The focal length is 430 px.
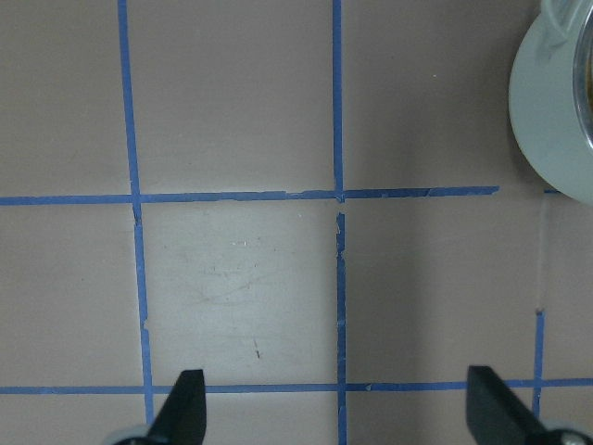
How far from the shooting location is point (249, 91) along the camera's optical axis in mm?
487

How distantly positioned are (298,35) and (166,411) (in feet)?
1.47

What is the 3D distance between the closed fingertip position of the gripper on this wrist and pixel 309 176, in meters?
0.36

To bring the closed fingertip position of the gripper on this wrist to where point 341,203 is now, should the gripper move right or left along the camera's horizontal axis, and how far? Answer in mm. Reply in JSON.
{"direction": "right", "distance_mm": 37}

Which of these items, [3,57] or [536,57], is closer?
[536,57]

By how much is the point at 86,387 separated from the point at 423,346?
0.42 m

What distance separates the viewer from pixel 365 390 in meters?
0.53

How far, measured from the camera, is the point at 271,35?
479 mm

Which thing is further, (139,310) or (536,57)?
(139,310)

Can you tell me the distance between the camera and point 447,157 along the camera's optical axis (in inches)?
19.40

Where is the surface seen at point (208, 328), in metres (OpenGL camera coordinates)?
(-0.111, -0.127, -0.523)

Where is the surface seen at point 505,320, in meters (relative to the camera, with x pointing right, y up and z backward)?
(0.248, -0.115, -0.516)

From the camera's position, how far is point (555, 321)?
51.5 cm

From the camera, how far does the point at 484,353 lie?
522 mm

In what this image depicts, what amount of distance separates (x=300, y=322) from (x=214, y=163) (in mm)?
215

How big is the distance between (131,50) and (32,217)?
0.747ft

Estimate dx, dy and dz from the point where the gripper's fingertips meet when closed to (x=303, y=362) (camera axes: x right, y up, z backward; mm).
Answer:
(-7, -111, -366)

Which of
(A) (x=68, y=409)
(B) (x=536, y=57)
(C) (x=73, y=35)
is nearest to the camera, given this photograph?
(B) (x=536, y=57)

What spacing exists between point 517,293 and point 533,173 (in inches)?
5.59

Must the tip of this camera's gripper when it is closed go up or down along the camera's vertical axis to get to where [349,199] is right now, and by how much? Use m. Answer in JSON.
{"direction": "up", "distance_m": 0.086}

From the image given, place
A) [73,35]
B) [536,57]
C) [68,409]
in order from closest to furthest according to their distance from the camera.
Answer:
[536,57] < [73,35] < [68,409]

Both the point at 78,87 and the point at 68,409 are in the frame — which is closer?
the point at 78,87

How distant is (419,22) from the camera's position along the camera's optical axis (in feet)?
1.56

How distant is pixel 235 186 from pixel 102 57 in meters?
0.21

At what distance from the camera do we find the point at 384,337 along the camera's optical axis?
521mm

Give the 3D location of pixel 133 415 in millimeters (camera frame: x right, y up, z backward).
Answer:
(-208, -241, -540)

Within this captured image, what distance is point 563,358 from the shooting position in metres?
0.52
